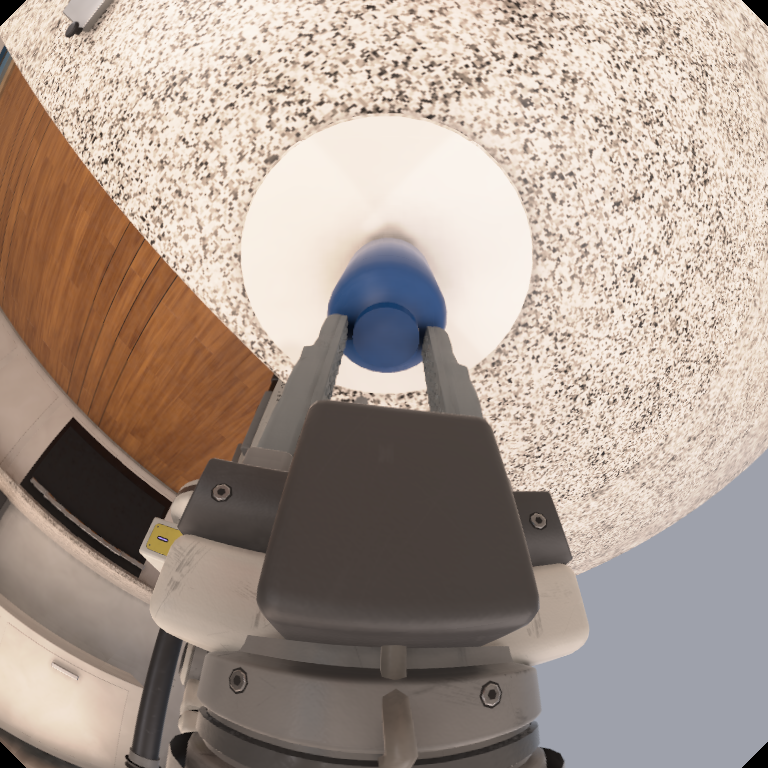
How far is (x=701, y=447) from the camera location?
0.411 m

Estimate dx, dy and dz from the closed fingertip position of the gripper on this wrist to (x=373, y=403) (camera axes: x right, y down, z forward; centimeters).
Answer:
(-1.3, 4.8, 18.8)

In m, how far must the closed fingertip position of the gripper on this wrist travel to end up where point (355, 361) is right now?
0.028

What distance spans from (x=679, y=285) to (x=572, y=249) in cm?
17.4

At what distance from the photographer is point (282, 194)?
216mm

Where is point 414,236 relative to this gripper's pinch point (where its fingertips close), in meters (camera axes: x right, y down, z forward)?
(0.024, -0.092, 0.067)

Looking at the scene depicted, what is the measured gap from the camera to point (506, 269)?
0.248 meters

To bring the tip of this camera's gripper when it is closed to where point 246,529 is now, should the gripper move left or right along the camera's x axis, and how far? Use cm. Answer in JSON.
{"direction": "left", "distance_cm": 2.6}

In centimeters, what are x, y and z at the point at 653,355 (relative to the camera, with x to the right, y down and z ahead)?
(34.8, -3.7, 30.3)

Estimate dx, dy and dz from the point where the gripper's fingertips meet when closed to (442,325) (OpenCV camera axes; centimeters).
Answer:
(3.2, -0.6, 0.5)

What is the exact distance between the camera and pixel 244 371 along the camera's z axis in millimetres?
1448

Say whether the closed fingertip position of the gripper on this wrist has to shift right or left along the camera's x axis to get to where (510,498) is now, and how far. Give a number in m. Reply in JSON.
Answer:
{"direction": "right", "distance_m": 0.016}

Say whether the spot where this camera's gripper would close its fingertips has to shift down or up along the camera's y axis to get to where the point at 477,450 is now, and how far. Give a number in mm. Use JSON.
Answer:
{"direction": "down", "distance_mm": 36}

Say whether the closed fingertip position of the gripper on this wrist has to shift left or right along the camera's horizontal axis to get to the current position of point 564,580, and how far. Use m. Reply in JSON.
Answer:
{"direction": "right", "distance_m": 0.034}

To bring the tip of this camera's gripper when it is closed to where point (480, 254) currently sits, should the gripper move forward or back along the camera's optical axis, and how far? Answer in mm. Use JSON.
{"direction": "forward", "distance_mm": 75}

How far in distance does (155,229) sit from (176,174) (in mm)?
62

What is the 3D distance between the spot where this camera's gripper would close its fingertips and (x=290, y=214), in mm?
149

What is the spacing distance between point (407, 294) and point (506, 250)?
14.0cm

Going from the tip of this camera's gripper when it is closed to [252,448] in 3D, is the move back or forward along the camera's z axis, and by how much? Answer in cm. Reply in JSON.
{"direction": "back", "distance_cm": 9.0}

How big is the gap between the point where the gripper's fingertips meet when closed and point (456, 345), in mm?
143
